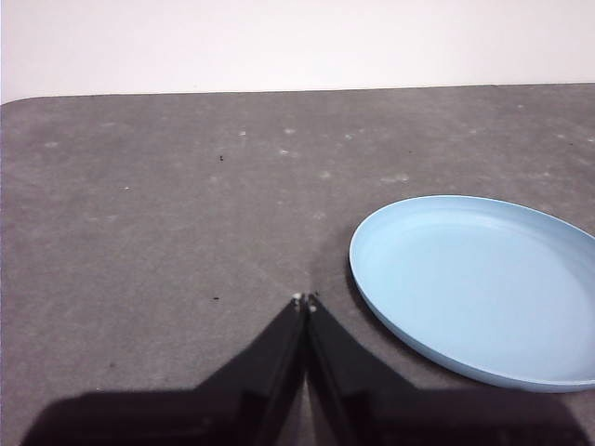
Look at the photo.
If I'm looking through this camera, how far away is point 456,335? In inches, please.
10.7 in
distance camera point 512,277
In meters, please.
0.321 m
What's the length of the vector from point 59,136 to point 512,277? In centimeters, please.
54.7 cm
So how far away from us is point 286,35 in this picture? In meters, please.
0.698 m
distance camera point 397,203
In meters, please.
0.370 m
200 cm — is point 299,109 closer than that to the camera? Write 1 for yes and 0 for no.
1
